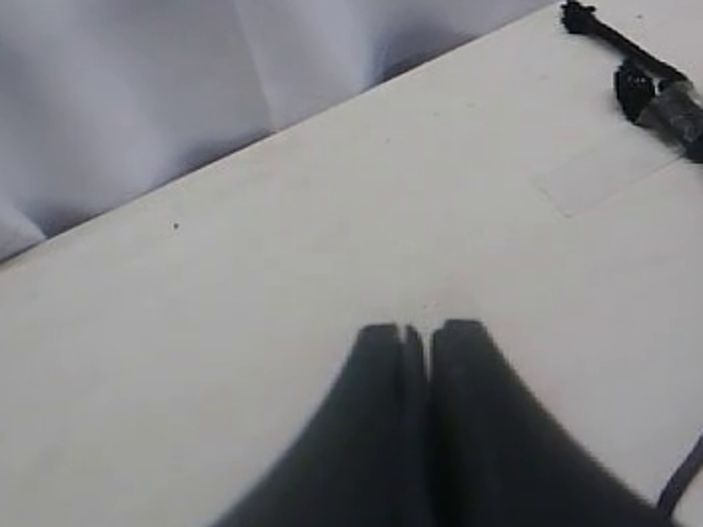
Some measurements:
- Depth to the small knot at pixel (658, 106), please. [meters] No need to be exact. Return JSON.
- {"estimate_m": 0.49}
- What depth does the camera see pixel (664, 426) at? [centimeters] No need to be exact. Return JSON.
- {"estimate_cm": 41}
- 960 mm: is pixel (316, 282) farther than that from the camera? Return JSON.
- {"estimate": false}
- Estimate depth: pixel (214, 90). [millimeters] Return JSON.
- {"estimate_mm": 503}
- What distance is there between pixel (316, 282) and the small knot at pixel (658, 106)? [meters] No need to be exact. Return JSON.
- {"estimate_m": 0.19}
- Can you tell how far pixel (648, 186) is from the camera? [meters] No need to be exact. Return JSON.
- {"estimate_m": 0.48}
